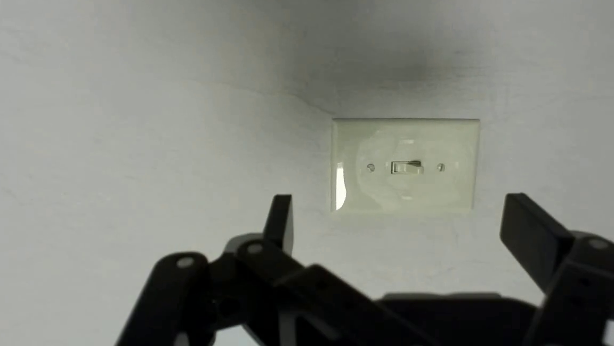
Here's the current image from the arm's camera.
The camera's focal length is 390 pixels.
Grasp planning: width of the plate at (x=430, y=191)?
(1) 8.3 cm
(2) 4.9 cm
(3) 14.1 cm
1
Check the length of the plate at (x=430, y=191).
(1) 41.3 cm
(2) 12.3 cm
(3) 22.6 cm
2
How far back from the lens is the plate at (x=430, y=191)?
(1) 33.3 cm
(2) 53.7 cm
(3) 12.8 cm
(4) 20.7 cm
1
